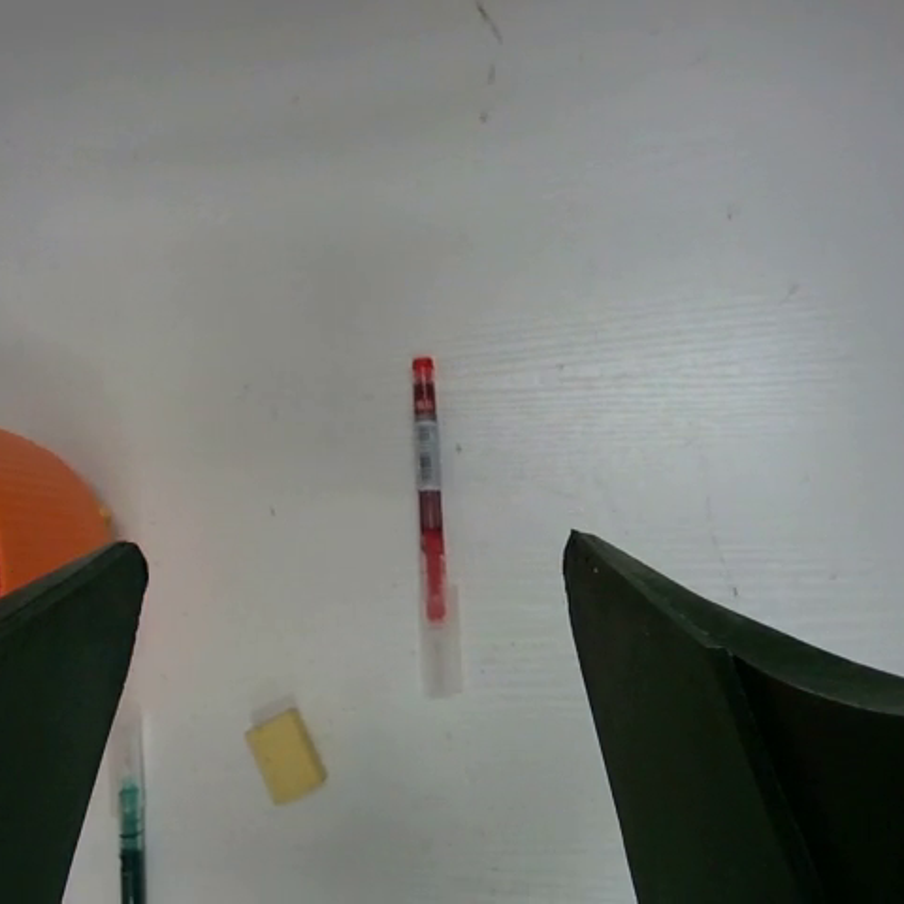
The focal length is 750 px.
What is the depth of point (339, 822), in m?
0.303
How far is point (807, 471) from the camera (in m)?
0.286
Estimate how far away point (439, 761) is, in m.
0.299
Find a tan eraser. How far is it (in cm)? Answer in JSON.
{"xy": [285, 754], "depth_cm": 30.8}
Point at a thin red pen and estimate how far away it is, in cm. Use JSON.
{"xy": [426, 505], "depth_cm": 31.2}
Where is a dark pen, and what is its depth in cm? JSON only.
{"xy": [129, 822], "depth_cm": 32.1}
